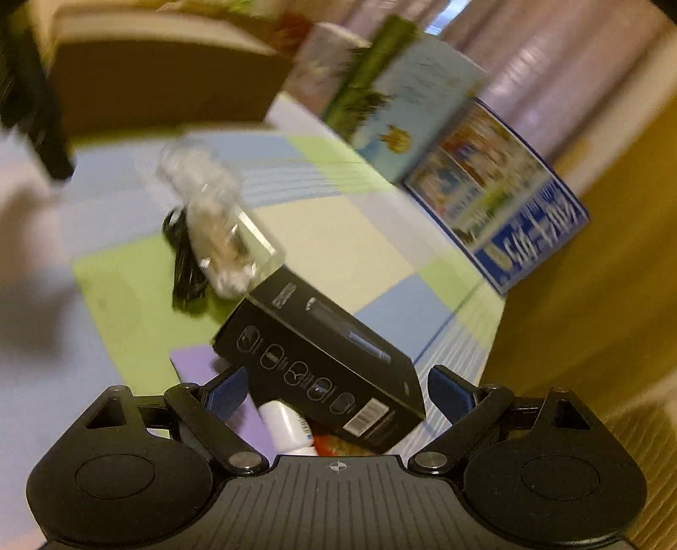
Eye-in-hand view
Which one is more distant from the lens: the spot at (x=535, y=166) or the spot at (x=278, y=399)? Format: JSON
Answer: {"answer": "spot at (x=535, y=166)"}
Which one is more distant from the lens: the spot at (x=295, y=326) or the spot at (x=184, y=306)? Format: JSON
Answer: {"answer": "spot at (x=184, y=306)"}
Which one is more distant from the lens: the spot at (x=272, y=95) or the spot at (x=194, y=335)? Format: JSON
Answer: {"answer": "spot at (x=272, y=95)"}
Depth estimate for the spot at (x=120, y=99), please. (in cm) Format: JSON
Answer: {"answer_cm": 23.0}
